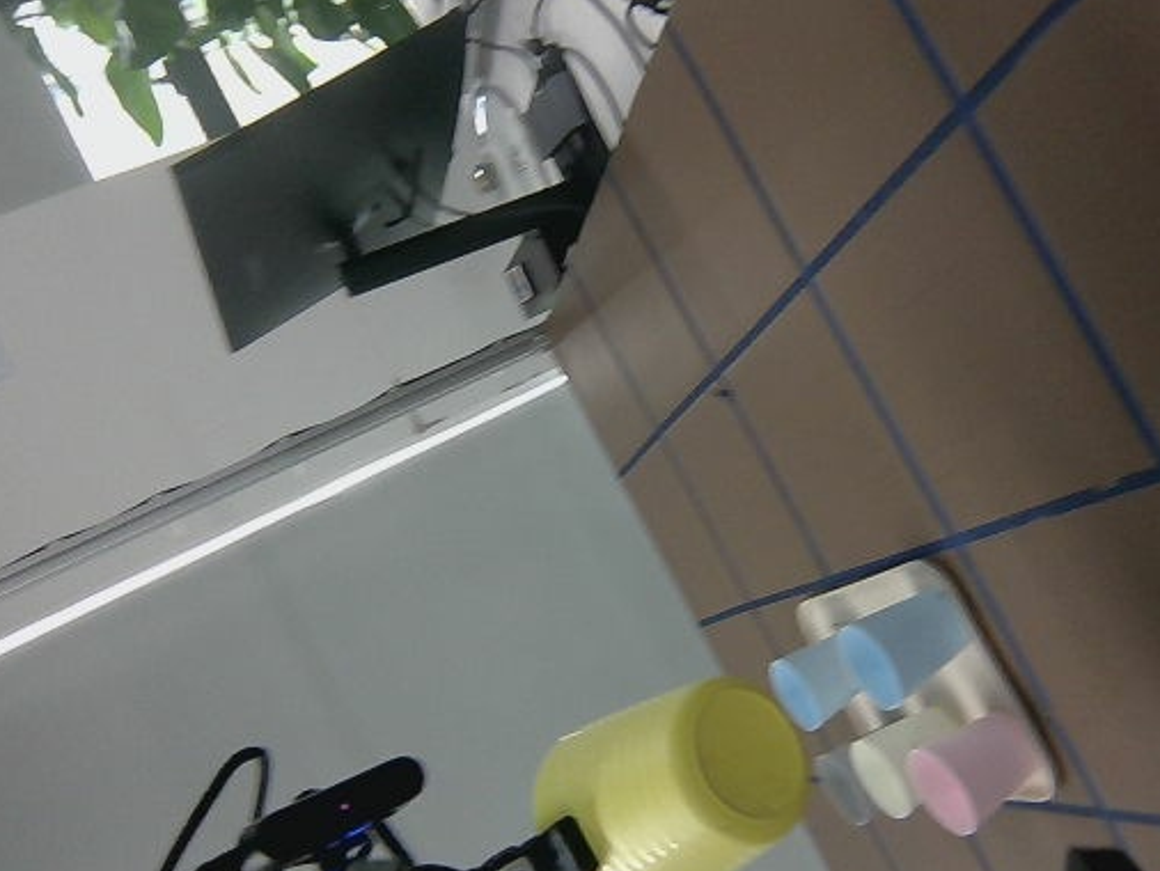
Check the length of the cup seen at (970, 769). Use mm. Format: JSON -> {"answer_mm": 105}
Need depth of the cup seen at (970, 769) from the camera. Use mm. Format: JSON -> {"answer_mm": 830}
